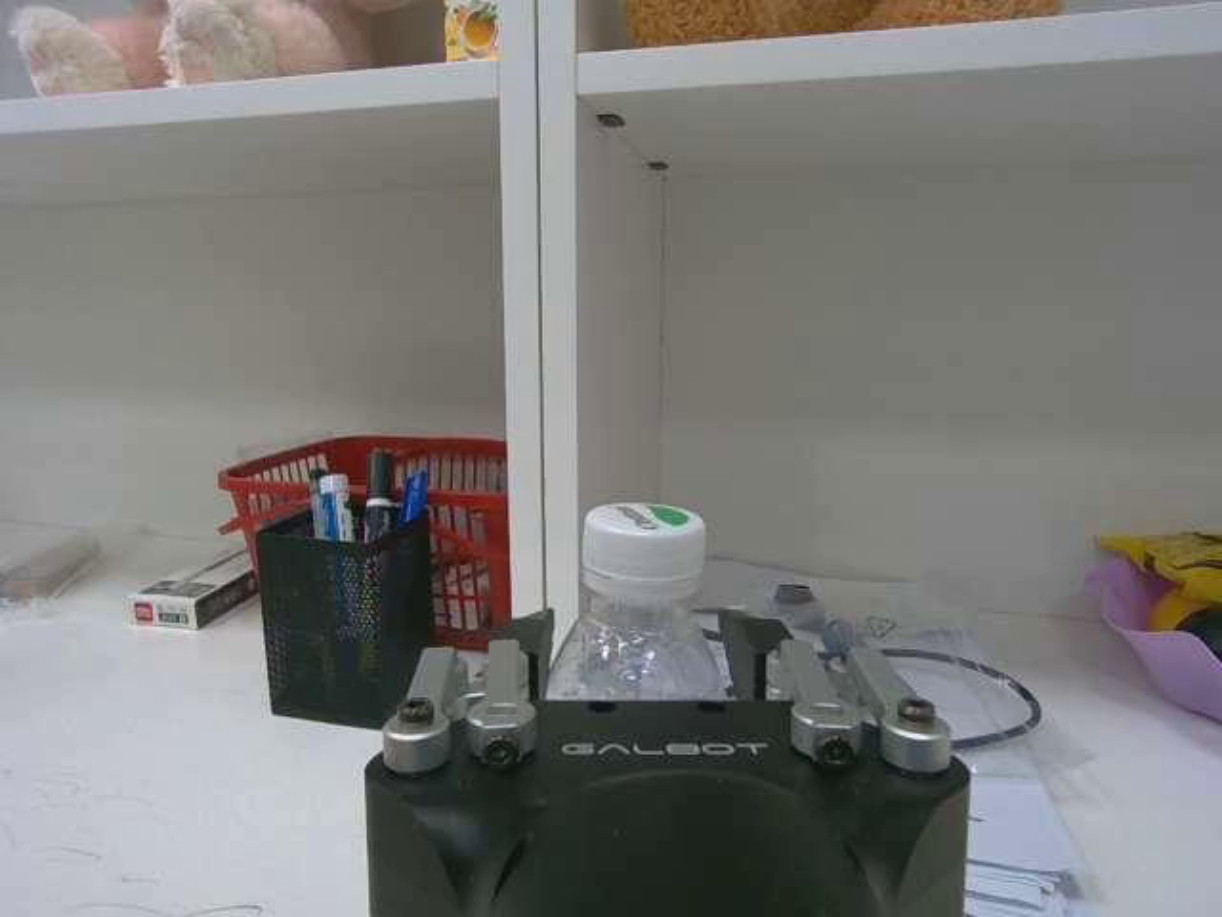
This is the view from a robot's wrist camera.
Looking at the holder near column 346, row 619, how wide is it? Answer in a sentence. The breadth of the holder near column 346, row 619 is about 9.7 cm.
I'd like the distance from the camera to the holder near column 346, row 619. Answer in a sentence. Relative to the camera, the holder near column 346, row 619 sits at a depth of 40.3 cm.
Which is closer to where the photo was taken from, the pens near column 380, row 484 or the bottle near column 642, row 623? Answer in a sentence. Between the bottle near column 642, row 623 and the pens near column 380, row 484, the nearer to the camera turns out to be the bottle.
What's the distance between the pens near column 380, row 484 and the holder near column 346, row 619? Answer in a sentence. Measured in 3D, the distance from the pens near column 380, row 484 to the holder near column 346, row 619 is 9.1 cm.
